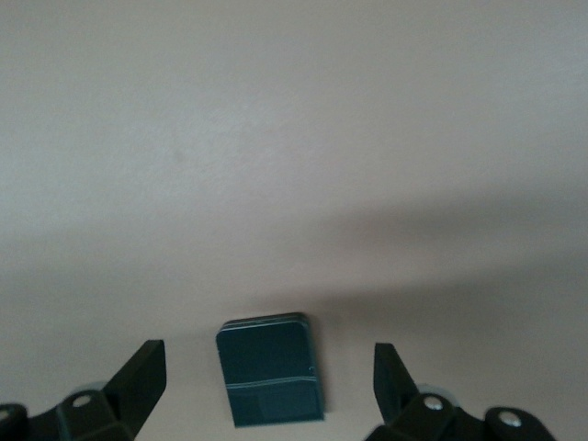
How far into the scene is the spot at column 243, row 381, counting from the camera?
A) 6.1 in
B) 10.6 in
B)
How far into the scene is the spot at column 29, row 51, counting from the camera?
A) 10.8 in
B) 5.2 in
A)
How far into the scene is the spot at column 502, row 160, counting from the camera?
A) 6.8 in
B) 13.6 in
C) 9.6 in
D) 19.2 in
C)
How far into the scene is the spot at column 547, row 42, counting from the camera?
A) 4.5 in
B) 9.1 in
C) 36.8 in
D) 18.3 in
B)
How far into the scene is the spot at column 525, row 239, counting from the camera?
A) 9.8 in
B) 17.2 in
A)
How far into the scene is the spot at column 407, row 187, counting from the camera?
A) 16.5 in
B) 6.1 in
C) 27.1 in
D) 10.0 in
D)
